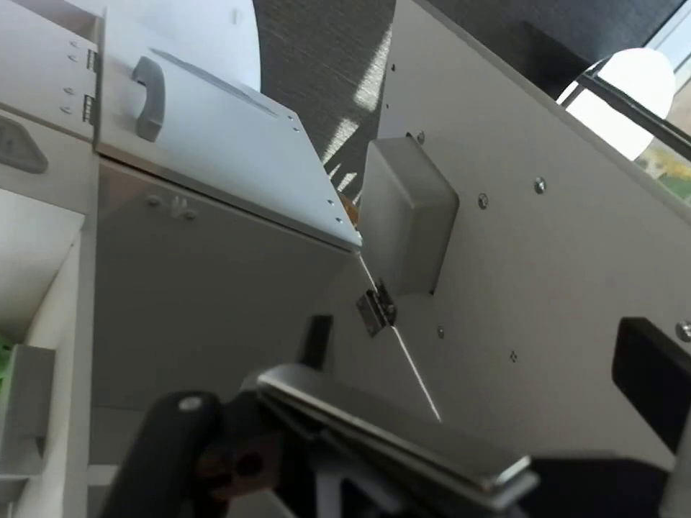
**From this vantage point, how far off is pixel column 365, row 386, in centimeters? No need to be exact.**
46 cm

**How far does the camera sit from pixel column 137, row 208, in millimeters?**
418 mm

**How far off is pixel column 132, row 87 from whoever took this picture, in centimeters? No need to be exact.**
48 cm

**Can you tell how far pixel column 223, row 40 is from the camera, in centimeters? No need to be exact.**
70 cm

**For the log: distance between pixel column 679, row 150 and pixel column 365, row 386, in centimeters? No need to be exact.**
160 cm

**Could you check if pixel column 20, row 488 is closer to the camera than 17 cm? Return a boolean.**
false

